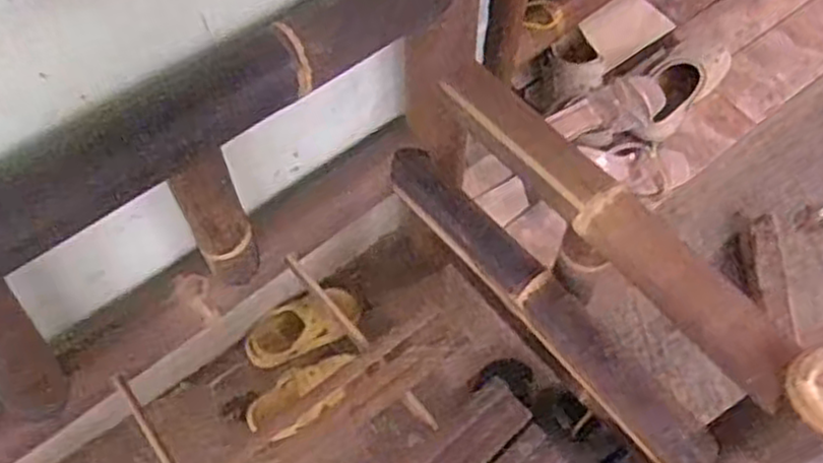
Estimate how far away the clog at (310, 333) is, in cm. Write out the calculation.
Edges: (245, 352), (359, 303)
True size: about 19.1 cm
Apparent size = sqrt((359 - 245)^2 + (352 - 303)^2) = 124 px
Focal length: about 760 px
Depth = focal length * true size / apparent size = 760 * 19.1 / 124 = 117.1 cm
